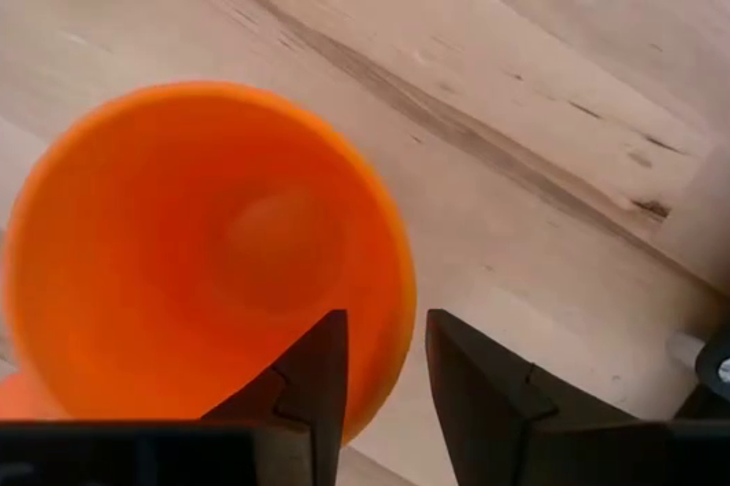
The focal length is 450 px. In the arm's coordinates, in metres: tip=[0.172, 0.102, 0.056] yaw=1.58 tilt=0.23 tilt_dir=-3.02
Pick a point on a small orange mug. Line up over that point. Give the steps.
Small orange mug: pixel (191, 261)
Going straight down, the gripper lands at: (394, 325)
Offset right in the image: about -0.072 m
Offset up in the image: about 0.006 m
Image right, in the arm's axes = (cos(yaw), sin(yaw)) = (cos(1.58), sin(1.58)) = (-0.009, 1.000)
Image up, in the arm's axes = (-sin(yaw), cos(yaw)) = (-1.000, -0.009)
Move = offset right * image right + offset up * image up = -0.072 * (-0.009, 1.000) + 0.006 * (-1.000, -0.009) = (-0.005, -0.072) m
New position = tip + move = (0.172, 0.102) + (-0.005, -0.072) = (0.167, 0.030) m
Length of the move = sqrt((-0.005)^2 + (-0.072)^2) = 0.072 m
Already lined up (within 0.02 m)? 0.072 >= 0.02, so no
